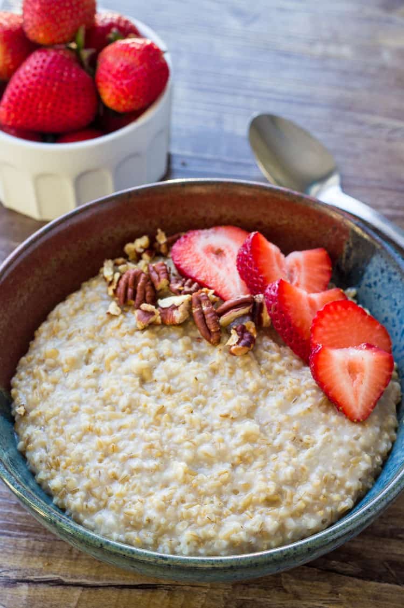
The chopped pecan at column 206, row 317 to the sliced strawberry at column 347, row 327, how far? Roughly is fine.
about 6 cm
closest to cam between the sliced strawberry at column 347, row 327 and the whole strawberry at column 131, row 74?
the sliced strawberry
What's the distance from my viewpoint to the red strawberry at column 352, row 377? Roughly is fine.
about 42 cm
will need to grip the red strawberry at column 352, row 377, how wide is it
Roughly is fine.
about 3 cm
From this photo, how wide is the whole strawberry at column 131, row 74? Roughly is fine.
about 4 cm
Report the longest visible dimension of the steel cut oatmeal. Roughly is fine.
about 14 cm
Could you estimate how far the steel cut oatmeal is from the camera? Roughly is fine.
about 41 cm
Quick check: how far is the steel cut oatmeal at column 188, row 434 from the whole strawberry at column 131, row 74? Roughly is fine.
about 19 cm
